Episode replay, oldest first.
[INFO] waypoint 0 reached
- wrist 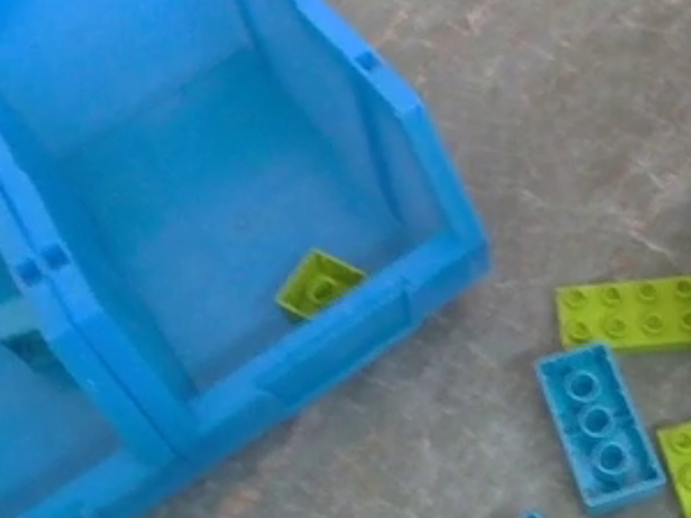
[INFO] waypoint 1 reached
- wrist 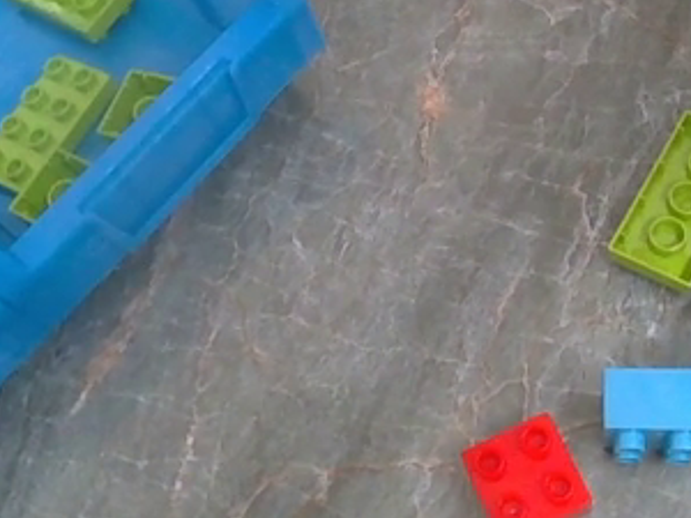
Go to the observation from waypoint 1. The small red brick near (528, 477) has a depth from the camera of 28.3 cm.
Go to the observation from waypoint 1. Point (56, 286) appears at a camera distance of 33.0 cm.
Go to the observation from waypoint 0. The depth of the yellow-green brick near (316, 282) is 41.7 cm.
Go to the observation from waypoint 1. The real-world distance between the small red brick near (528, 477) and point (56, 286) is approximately 17.6 cm.
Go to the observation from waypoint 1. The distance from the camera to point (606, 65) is 35.7 cm.
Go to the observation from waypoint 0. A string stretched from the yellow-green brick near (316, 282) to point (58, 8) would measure 19.1 cm.
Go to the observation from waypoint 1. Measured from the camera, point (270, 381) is 33.8 cm away.
